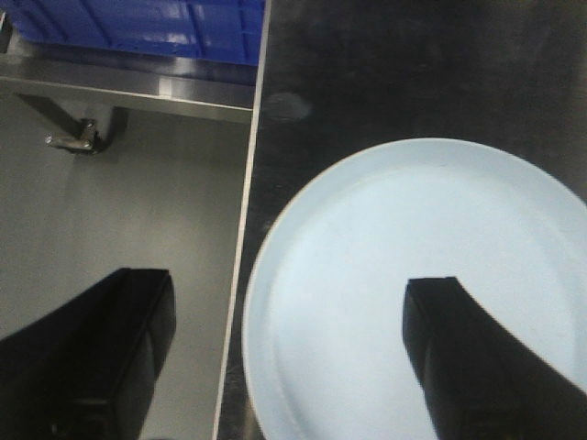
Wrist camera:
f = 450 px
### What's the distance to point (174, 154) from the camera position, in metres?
It's roughly 1.117 m from the lens.

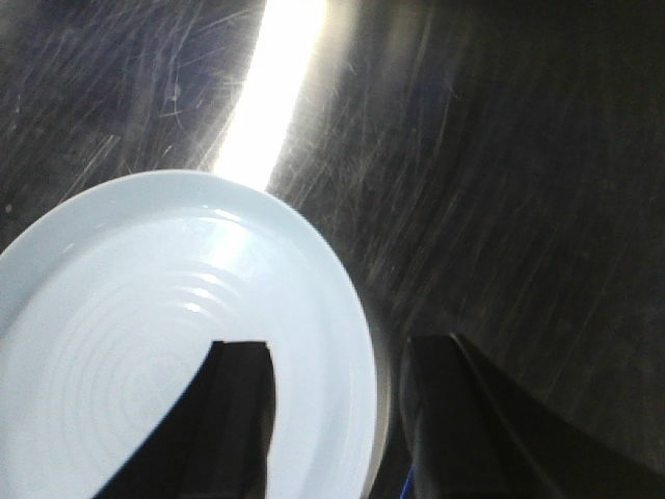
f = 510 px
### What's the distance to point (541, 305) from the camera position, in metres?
It's roughly 0.211 m from the lens.

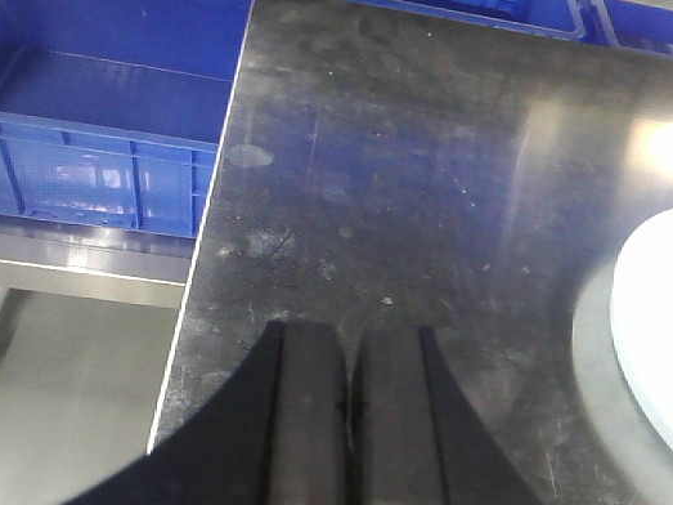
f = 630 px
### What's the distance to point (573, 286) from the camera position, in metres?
It's roughly 0.330 m from the lens.

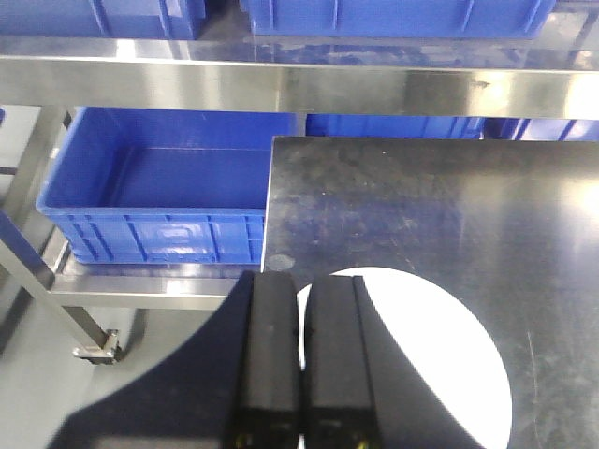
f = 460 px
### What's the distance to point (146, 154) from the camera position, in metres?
It's roughly 1.078 m from the lens.

